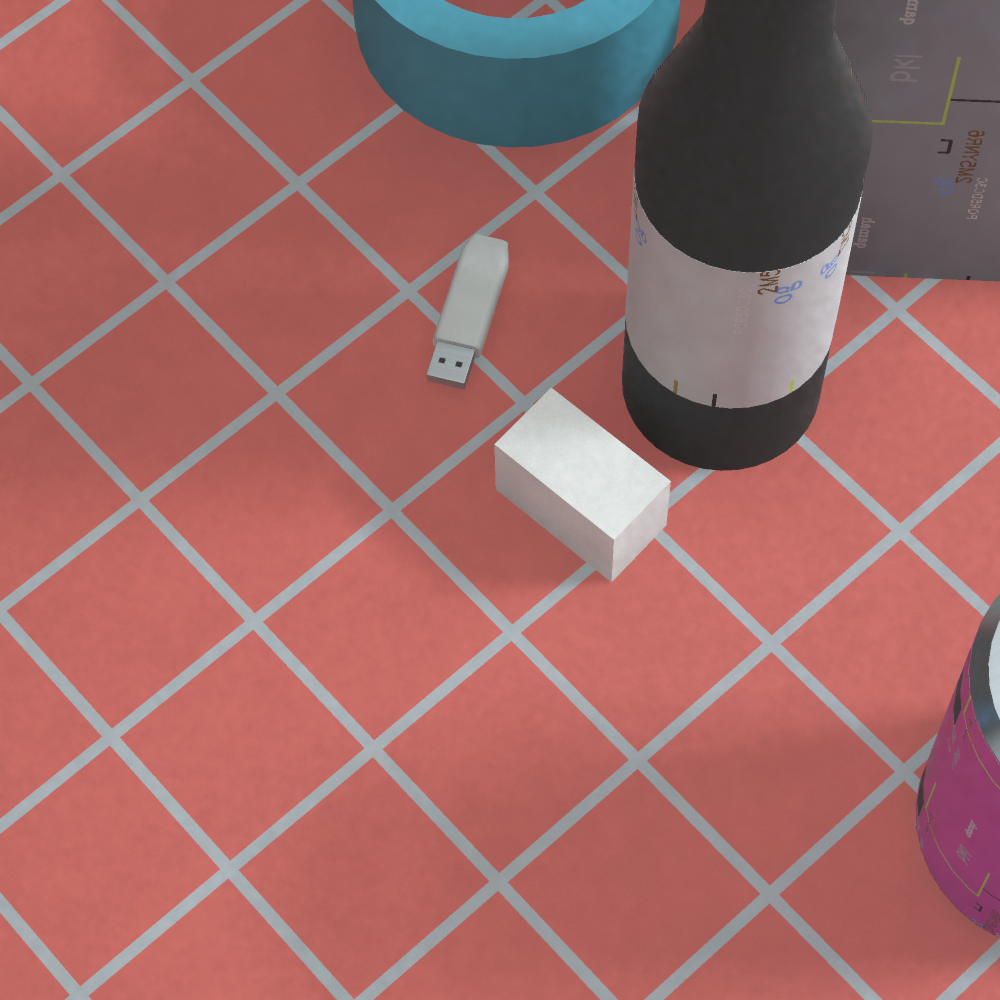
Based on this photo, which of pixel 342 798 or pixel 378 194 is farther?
pixel 378 194

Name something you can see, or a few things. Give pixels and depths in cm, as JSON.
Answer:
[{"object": "block", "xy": [581, 484], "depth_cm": 75.0}]

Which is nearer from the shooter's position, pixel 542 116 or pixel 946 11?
pixel 946 11

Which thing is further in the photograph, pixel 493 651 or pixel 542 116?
pixel 542 116

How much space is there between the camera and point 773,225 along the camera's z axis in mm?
661

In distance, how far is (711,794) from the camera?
741 millimetres

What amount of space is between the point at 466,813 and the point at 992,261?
0.766 feet

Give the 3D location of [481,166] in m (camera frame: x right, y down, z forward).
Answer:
(-0.006, -0.105, 0.832)

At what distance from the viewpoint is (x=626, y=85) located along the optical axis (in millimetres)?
827

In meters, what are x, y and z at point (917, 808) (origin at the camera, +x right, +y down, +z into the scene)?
(0.115, 0.085, 0.729)

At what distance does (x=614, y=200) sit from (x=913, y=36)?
0.149 metres

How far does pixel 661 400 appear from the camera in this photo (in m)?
0.760

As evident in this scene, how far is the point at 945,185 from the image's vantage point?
76.4 cm

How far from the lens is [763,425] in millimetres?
762

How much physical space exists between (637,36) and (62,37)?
7.48 inches

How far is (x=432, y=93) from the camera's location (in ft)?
2.692

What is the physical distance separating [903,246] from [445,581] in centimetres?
17.2

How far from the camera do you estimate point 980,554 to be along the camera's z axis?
77.2 cm
